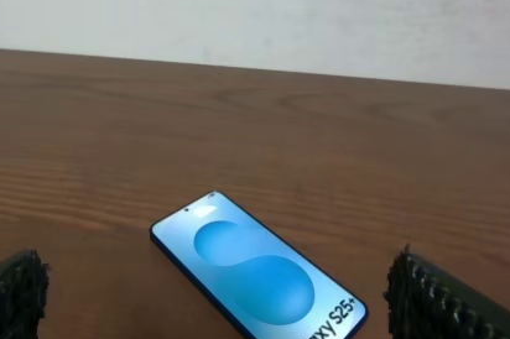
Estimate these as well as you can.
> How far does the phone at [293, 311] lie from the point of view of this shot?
Around 26.1cm
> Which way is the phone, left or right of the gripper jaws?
Right
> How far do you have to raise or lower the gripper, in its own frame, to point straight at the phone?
14.8cm down
